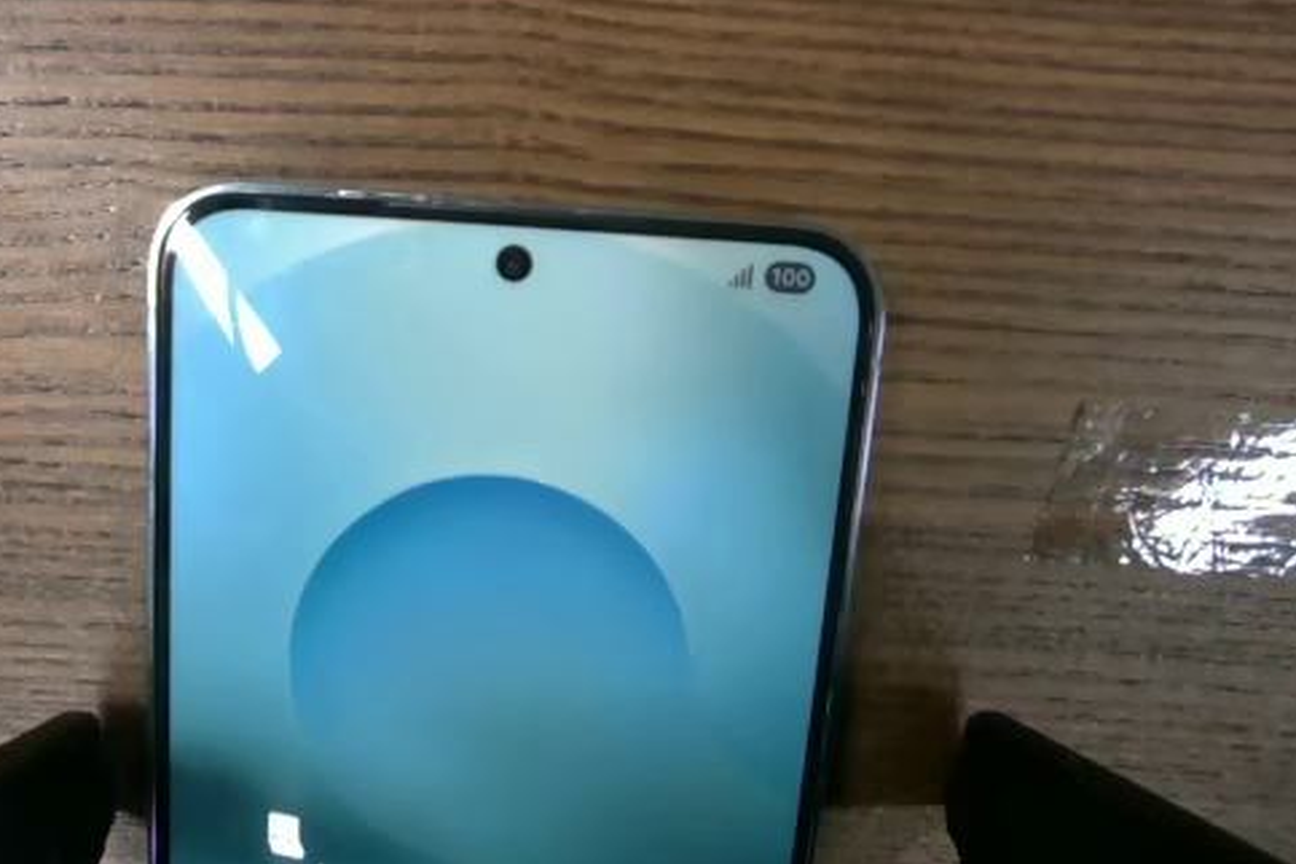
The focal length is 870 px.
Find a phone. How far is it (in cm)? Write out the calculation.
Position in the image: (513, 411)
Edge pixels: (151, 559), (851, 559)
Apparent span = 851 - 151 = 700 px
Physical span: about 7.3 cm
Depth = focal length * physical span / apparent span = 870 * 7.3 / 700 = 9.1 cm
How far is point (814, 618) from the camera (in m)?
0.091
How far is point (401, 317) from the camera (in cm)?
8.6
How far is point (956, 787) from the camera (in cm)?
9.7
